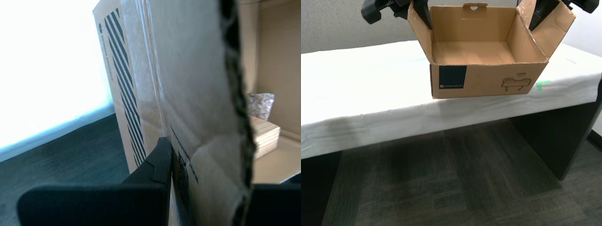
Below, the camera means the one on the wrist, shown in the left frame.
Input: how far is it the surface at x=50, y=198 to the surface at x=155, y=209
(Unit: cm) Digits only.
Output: 2.0
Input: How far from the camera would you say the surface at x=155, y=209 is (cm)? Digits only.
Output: 3.5
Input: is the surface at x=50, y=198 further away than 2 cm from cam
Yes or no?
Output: yes
